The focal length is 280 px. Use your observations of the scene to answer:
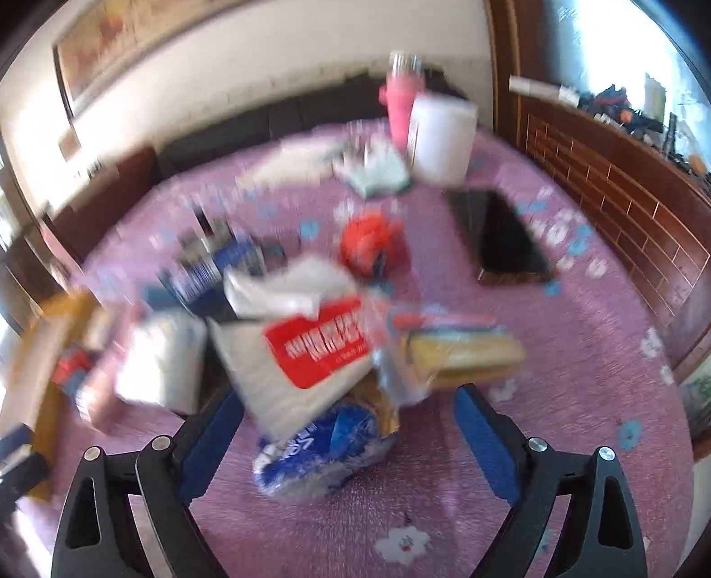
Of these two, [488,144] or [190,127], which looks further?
[190,127]

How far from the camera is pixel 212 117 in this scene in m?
1.38

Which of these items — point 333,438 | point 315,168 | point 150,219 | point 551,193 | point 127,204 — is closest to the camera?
point 333,438

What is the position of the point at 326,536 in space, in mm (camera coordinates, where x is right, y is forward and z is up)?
(-15, 104, -131)

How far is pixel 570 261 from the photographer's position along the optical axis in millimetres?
203

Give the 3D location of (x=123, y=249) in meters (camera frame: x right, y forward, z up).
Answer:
(-0.470, 0.415, 0.091)

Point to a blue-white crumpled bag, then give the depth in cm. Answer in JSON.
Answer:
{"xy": [321, 452], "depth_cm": 11.2}

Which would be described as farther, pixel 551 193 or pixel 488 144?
pixel 488 144

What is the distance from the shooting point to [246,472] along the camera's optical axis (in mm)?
135

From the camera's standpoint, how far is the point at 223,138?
4.287 ft

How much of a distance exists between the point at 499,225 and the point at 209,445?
291 mm

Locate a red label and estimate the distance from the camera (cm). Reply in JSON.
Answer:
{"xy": [307, 357], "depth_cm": 12.6}

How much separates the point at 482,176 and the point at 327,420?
353mm

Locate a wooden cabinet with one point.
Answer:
[625, 212]

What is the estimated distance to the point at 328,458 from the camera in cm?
10.9

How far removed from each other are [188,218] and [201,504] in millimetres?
452

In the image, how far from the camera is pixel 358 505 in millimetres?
116

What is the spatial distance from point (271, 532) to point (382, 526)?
0.209 ft

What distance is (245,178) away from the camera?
0.48 m

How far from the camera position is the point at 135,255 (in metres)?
0.37
